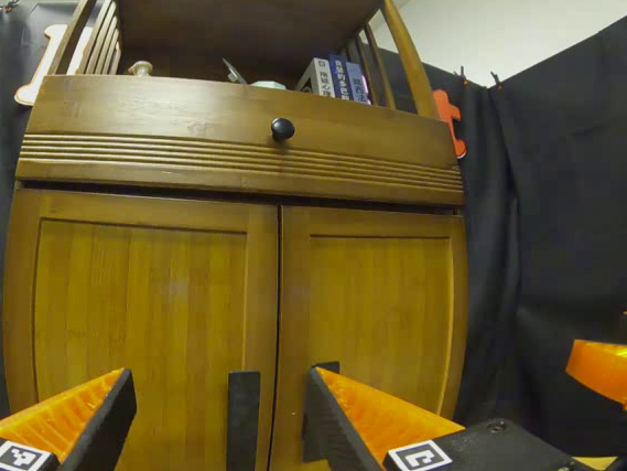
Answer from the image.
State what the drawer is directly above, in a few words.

The two cabinet doors

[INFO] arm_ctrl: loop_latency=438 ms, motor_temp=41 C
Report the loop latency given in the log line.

The loop latency is 438 ms.

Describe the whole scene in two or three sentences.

A wooden cabinet with a drawer and two closed doors is seen from a low angle, with some books and small items on the open shelf at the top. Orange and black gripper fingers with printed square markers reach in from the bottom of the view. Dark fabric hangs behind the cabinet, and part of a pale wall or ceiling shows at the top right.

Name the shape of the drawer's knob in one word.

Round

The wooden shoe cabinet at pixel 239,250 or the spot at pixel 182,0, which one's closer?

wooden shoe cabinet at pixel 239,250

